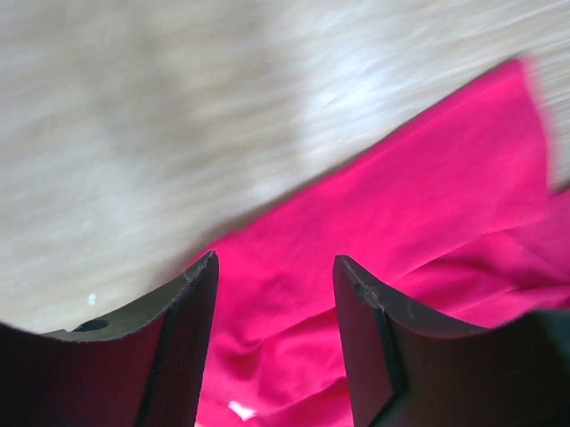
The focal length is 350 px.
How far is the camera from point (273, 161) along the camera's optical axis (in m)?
0.202

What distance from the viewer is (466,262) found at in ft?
0.835

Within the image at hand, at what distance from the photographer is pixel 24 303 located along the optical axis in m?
0.212

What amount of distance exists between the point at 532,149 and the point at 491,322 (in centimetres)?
14.0

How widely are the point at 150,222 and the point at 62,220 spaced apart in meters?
0.047

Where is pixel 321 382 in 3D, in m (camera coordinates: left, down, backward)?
(-0.028, 0.133, -0.276)

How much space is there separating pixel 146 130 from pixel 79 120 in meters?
0.032

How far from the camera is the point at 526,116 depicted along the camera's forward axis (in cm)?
21.2

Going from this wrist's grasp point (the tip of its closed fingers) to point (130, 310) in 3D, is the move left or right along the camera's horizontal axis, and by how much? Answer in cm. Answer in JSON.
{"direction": "left", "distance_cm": 3.4}

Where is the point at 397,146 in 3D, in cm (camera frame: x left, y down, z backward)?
(-6.6, -4.1, -20.5)

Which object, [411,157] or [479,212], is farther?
[479,212]

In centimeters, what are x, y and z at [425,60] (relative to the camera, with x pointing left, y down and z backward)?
(-7.8, -8.6, -19.3)

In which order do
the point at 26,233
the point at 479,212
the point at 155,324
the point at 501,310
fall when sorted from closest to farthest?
the point at 155,324 < the point at 26,233 < the point at 479,212 < the point at 501,310

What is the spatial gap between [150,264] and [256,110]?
0.114 m

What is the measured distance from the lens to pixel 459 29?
0.189 metres

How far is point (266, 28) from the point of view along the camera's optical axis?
6.79 inches

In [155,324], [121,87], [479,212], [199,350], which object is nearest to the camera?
[155,324]

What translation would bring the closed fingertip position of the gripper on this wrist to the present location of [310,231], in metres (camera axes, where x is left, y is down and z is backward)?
(-0.018, -0.008, -0.067)

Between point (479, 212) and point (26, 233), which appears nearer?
point (26, 233)

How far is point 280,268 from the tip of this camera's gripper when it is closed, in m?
0.076

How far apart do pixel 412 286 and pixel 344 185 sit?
0.104 m

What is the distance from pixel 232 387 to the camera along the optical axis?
0.260 metres

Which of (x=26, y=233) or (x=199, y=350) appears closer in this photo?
(x=199, y=350)

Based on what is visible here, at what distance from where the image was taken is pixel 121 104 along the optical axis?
0.176 m

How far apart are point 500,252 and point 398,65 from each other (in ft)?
0.524

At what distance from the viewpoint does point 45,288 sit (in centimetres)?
21.1

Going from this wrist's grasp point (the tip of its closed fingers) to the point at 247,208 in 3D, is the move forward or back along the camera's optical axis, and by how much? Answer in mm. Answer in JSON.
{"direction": "forward", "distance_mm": 63}
